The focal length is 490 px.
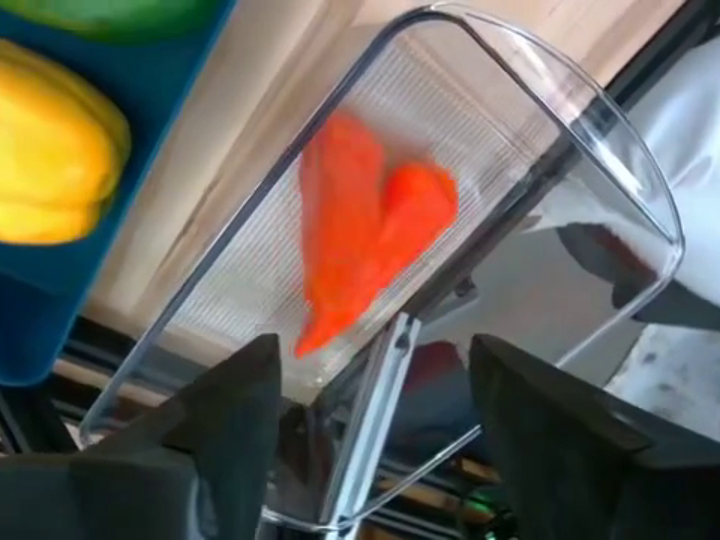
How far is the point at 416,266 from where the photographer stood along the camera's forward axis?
315mm

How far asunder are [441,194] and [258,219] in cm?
10.6

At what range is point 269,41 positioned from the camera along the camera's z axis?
226 millimetres

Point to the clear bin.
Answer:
(552, 104)

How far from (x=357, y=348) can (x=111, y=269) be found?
170mm

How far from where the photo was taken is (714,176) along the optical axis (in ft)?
1.122

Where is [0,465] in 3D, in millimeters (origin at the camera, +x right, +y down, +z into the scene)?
(-27, 15, 34)

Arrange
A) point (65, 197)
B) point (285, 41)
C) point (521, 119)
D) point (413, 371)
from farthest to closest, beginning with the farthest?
point (413, 371) → point (521, 119) → point (285, 41) → point (65, 197)

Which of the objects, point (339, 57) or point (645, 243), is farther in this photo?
point (339, 57)

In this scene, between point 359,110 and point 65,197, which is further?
point 359,110

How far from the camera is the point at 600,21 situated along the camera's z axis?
0.246 metres

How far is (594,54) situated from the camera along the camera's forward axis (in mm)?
255

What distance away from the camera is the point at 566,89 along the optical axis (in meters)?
0.155

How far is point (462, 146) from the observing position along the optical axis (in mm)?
272

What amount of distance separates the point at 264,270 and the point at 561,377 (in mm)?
234

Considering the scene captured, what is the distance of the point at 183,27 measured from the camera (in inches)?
6.83

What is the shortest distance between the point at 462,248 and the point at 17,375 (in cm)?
25.7

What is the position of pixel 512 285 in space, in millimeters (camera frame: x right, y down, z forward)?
(101, 11, 331)
